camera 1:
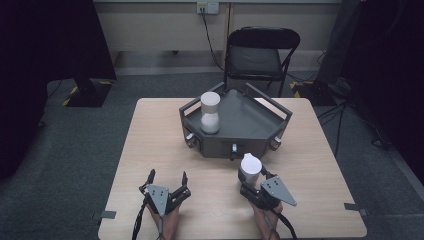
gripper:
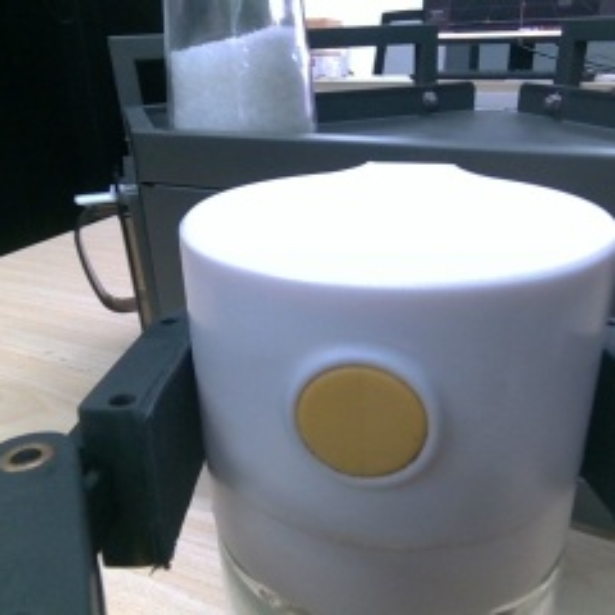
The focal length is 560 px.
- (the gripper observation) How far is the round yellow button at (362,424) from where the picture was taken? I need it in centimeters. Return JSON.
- {"estimate_cm": 6.3}
